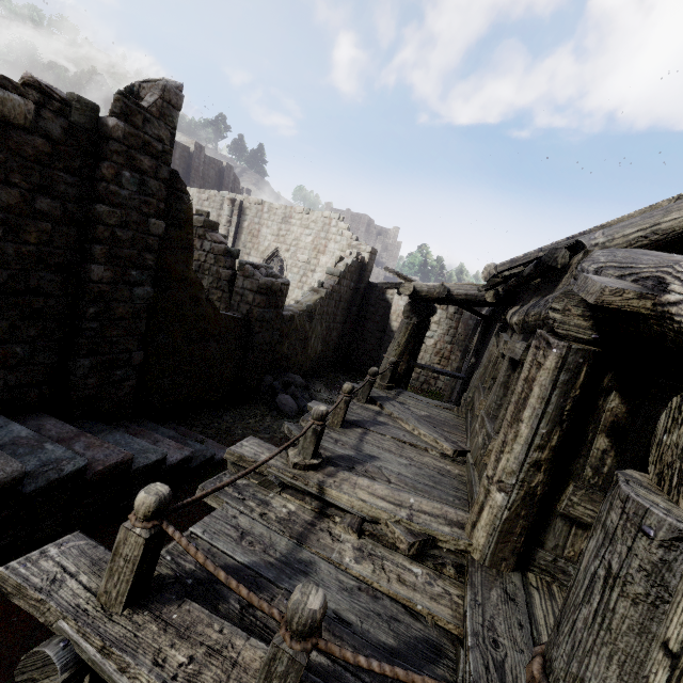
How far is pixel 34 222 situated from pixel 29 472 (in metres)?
3.86

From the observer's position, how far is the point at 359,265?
1978 cm

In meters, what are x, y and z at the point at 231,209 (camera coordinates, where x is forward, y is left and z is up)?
(22.73, 7.35, 8.77)

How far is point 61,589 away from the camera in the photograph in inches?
84.0

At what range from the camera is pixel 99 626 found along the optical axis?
1970 millimetres

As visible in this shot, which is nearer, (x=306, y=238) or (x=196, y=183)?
(x=306, y=238)

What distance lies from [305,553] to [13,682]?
128 inches

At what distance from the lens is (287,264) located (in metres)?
22.1

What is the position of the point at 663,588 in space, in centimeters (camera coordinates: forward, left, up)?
(129, -121, -93)

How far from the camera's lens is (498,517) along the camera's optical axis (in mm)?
3156

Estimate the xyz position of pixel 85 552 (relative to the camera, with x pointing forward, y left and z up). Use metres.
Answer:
(2.46, 1.84, -1.52)

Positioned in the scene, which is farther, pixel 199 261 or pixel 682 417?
pixel 199 261

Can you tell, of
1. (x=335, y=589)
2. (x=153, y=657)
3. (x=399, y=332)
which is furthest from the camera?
(x=399, y=332)

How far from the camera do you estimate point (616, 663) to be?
133 centimetres

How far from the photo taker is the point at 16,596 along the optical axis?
2107 mm

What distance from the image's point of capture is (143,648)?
192 centimetres

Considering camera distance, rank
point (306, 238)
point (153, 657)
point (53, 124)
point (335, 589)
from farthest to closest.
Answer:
point (306, 238), point (53, 124), point (335, 589), point (153, 657)

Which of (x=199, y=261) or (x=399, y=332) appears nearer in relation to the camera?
(x=399, y=332)

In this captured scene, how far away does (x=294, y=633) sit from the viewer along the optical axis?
1.65 meters

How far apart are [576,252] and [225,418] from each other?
959 centimetres

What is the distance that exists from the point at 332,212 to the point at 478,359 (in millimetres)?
14476

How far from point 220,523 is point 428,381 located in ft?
64.6

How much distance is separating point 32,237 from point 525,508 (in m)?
7.78
